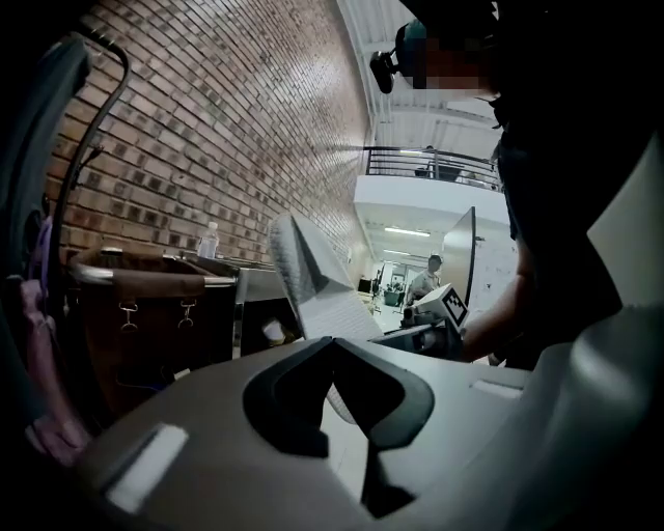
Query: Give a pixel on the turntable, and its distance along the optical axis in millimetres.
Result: turntable not visible
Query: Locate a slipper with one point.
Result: (311, 280)
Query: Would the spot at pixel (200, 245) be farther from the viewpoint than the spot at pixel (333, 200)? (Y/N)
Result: N
